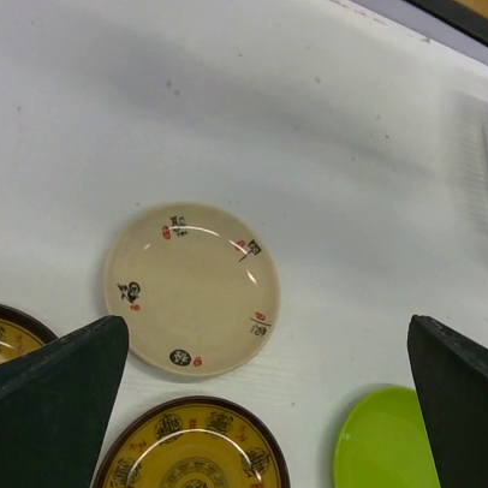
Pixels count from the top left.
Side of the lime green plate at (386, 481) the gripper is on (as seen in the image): left
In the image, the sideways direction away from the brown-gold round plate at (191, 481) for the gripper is right.
